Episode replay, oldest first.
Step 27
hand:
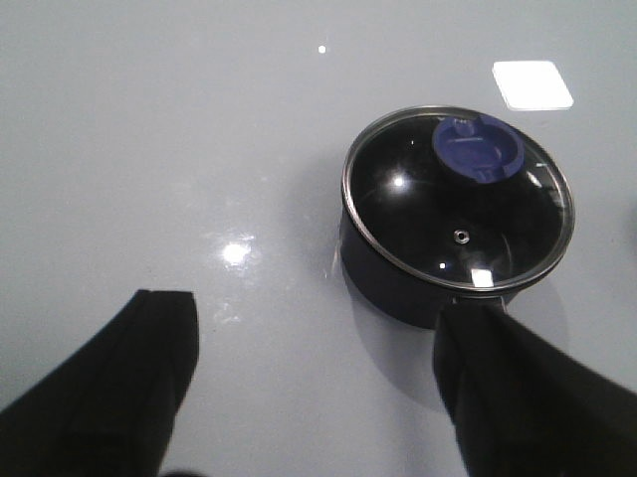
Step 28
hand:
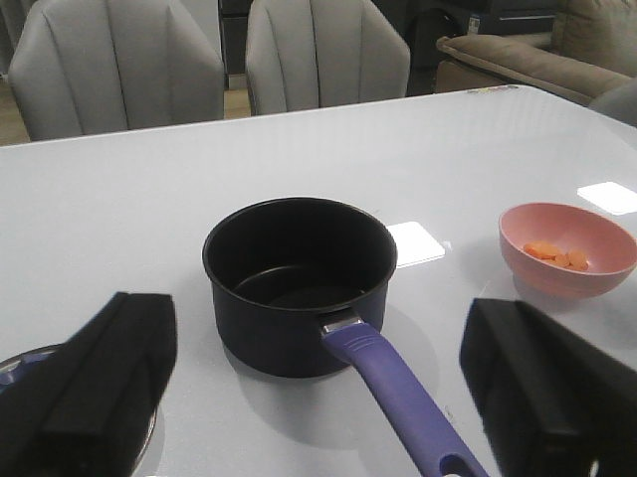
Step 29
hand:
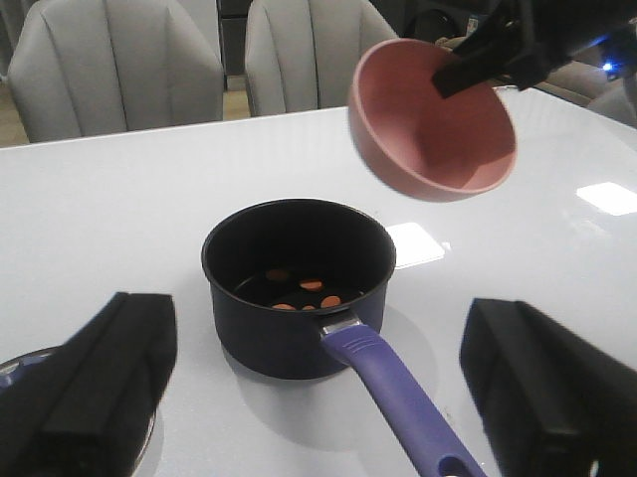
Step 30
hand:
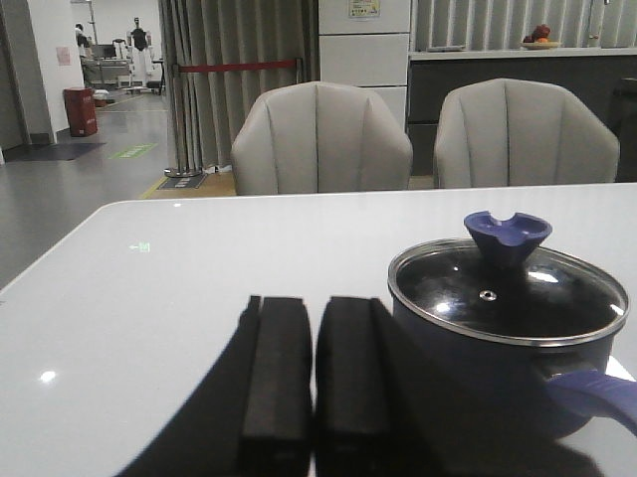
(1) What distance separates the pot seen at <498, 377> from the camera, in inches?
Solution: 12.8 inches from the camera.
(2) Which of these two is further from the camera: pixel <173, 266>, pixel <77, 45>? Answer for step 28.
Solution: My answer is pixel <77, 45>.
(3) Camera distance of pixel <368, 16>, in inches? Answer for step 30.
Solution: The depth is 110.0 inches.
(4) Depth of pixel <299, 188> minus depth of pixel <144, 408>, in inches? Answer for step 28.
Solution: by 24.3 inches
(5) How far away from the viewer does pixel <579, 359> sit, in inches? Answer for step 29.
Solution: About 3.0 inches from the camera.
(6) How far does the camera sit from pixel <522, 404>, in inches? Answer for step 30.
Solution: About 12.9 inches.
